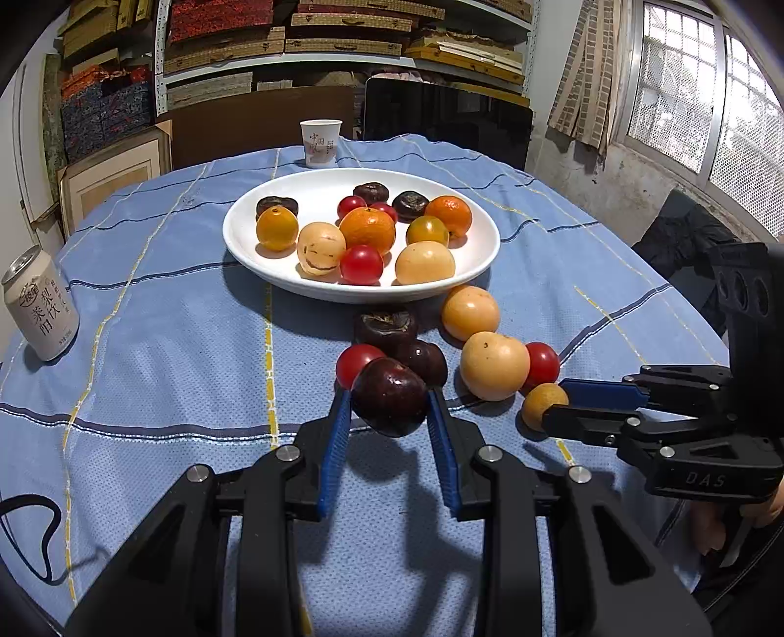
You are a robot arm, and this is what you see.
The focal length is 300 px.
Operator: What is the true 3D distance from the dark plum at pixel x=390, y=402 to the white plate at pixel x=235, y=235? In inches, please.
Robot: 7.8 inches.
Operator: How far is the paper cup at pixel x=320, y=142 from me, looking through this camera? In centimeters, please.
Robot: 43.0 centimeters.
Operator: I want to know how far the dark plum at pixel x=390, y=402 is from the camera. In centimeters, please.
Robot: 10.7 centimeters.
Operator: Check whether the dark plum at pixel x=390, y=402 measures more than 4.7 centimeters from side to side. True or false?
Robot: False.
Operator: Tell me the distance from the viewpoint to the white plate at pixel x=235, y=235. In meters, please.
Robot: 0.220 meters.
